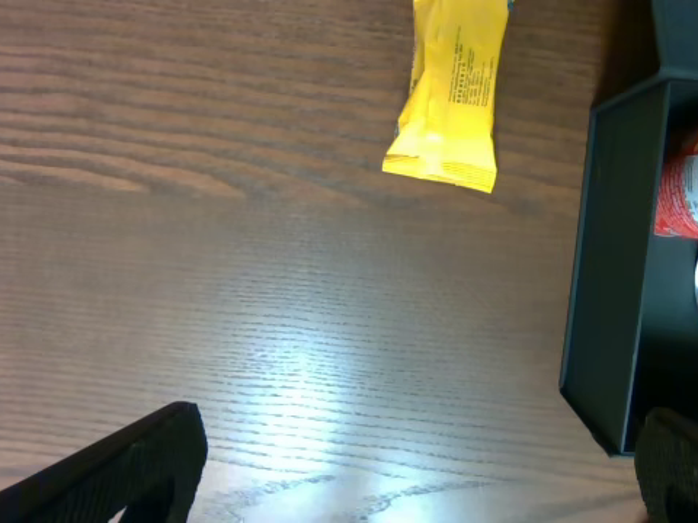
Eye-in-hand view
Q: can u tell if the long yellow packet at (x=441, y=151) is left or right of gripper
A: right
